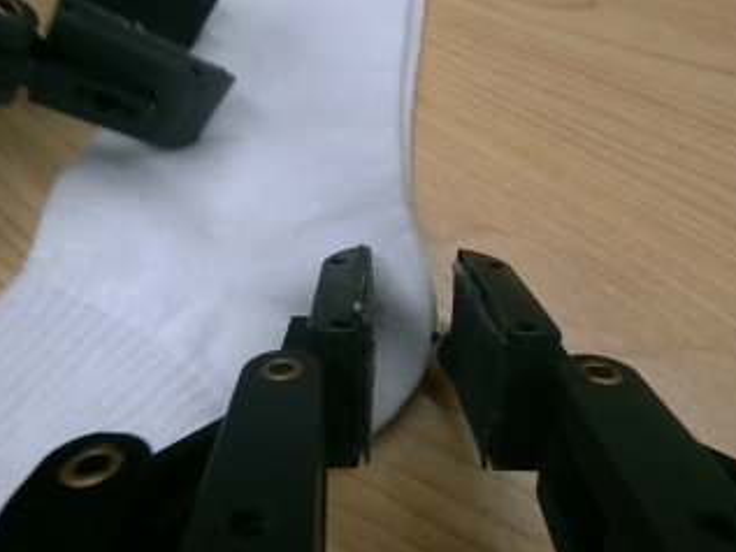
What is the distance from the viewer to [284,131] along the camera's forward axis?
137mm

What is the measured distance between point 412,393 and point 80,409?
0.236 feet

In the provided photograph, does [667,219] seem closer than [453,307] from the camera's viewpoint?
No

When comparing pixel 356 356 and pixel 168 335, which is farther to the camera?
pixel 168 335

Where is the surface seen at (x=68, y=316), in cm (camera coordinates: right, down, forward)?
(-7.1, 1.0, 11.9)

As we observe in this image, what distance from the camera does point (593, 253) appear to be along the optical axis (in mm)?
122

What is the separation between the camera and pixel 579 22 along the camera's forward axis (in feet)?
0.526

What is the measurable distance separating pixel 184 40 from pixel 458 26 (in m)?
0.085

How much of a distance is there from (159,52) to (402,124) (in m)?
0.063

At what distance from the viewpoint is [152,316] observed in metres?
0.117

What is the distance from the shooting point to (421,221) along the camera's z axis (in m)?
0.128

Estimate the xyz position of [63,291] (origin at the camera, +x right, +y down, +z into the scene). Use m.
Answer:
(-0.074, 0.004, 0.122)

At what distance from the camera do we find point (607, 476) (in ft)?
0.175

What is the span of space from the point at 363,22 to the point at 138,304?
0.359ft

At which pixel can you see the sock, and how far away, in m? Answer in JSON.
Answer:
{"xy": [228, 216], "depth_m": 0.127}

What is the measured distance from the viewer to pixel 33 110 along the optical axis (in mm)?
151

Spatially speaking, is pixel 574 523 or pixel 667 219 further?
pixel 667 219

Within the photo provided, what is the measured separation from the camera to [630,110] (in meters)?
0.143
